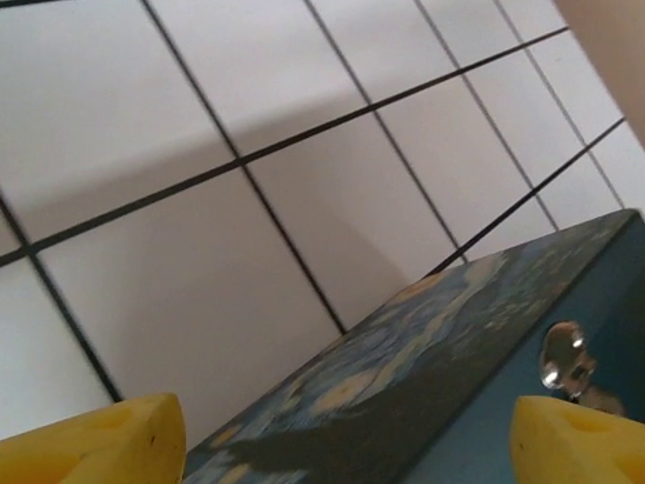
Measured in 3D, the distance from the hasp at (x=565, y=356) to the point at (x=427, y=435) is 1.9 inches.
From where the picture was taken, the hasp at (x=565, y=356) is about 5.4 inches away.
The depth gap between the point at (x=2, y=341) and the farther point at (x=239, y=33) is 3.8 inches.
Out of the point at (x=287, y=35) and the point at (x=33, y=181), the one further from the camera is the point at (x=287, y=35).
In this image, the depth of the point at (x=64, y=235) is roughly 8.3 inches.
